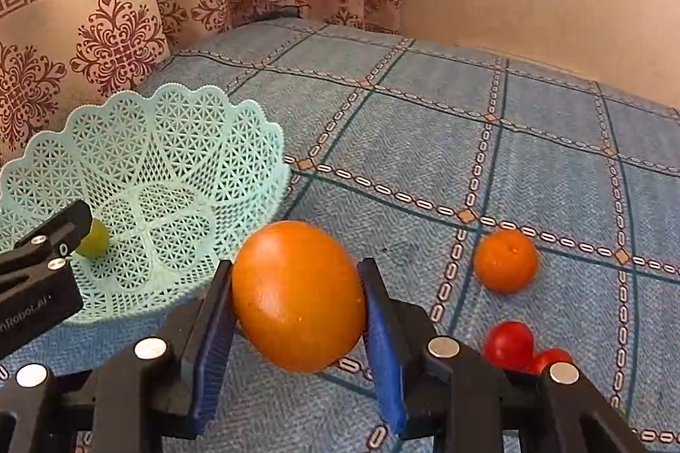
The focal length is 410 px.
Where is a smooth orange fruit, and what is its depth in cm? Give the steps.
Location: (295, 281)
Edges: (241, 327), (353, 264)
Span in pixels = √((353 - 241)² + (327 - 264)²) = 129 px
Physical span ≈ 3.3 cm
Distance = focal length · physical span / span in pixels = 410 · 3.3 / 129 = 10.5 cm
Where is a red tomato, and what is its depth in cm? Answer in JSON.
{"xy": [508, 344], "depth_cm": 17.4}
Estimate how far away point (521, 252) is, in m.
0.206
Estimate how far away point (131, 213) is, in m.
0.288
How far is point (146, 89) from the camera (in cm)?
43.3
